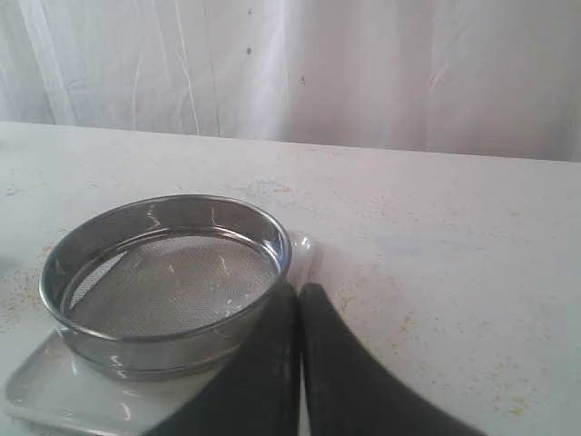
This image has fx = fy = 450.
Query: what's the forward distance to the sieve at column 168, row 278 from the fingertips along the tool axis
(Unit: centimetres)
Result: Something like 28.3 centimetres.
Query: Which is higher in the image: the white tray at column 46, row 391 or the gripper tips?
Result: In the image, the gripper tips appear higher than the white tray at column 46, row 391.
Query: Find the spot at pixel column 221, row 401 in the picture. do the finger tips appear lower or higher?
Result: In the picture, the finger tips appear higher than the spot at pixel column 221, row 401.
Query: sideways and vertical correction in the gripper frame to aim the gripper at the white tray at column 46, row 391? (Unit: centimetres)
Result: The gripper should go 17.6 centimetres left and 17.1 centimetres down.
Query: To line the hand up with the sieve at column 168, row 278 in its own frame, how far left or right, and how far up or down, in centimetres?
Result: To center the sieve at column 168, row 278 on the tool axis, the gripper moves 11.6 centimetres left and 15.0 centimetres down.
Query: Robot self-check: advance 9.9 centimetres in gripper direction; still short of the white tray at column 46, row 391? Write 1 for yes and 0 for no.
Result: 1
